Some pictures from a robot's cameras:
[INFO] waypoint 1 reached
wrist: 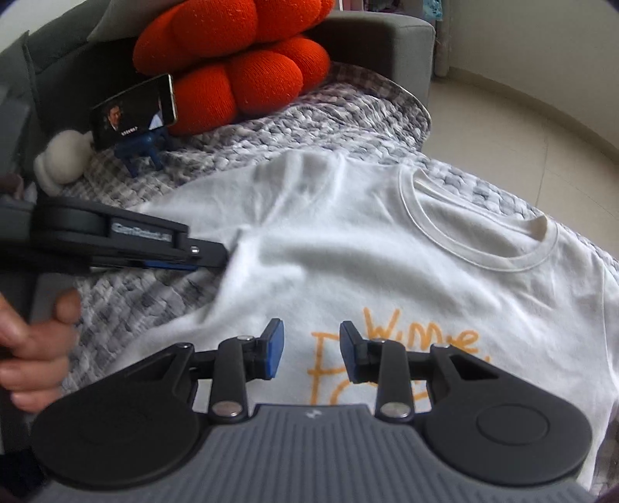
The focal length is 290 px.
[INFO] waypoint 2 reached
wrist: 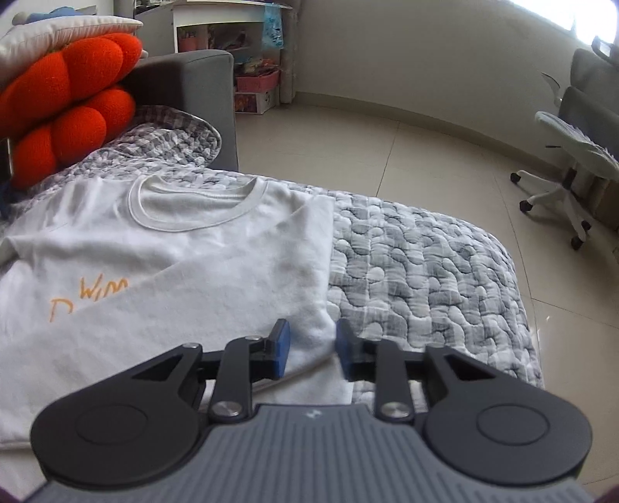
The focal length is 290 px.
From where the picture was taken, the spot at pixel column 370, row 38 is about 142.5 centimetres away.
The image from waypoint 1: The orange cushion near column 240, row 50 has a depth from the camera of 37.4 centimetres.
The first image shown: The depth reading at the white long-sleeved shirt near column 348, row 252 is 21.0 centimetres.
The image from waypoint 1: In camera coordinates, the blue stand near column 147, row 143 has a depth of 32.8 centimetres.
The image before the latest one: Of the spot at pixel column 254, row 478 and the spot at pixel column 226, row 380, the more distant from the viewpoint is the spot at pixel column 226, row 380.
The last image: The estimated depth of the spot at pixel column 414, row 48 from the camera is 137.7 centimetres.
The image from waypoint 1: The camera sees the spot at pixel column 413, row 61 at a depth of 44.0 centimetres.
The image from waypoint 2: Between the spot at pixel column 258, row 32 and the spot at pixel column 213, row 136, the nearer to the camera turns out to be the spot at pixel column 213, row 136.
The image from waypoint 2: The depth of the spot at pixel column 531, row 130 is 138.3 centimetres.
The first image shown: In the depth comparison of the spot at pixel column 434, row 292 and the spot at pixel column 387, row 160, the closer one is the spot at pixel column 434, row 292.
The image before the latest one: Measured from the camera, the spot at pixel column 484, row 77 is 134.3 centimetres away.
